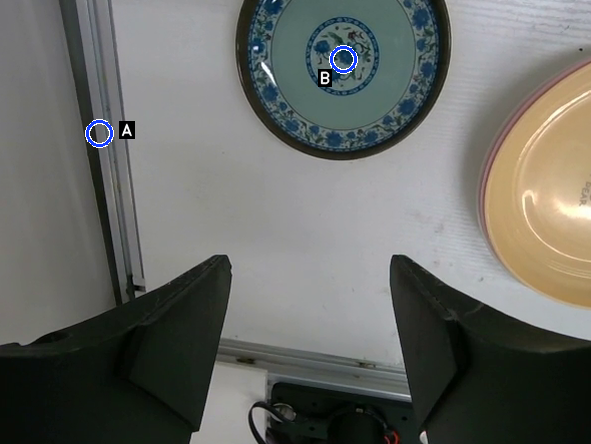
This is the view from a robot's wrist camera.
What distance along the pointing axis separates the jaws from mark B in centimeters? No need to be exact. Along the gripper's pointing direction, mark B lies ahead of the fingertips by 19 centimetres.
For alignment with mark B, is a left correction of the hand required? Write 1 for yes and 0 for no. 0
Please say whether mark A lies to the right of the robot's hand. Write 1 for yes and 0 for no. 0
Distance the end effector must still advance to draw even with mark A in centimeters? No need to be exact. In the pointing direction, the distance still to close between the jaws and mark A is 21 centimetres.
